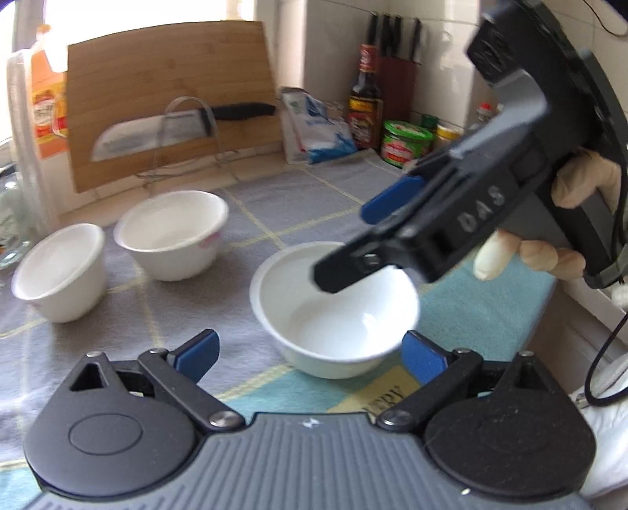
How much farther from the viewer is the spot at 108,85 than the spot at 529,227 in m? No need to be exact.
roughly 0.16 m
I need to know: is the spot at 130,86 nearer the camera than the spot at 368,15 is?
yes
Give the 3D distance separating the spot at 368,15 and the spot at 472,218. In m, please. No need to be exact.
roughly 0.70 m
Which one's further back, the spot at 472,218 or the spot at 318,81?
the spot at 318,81
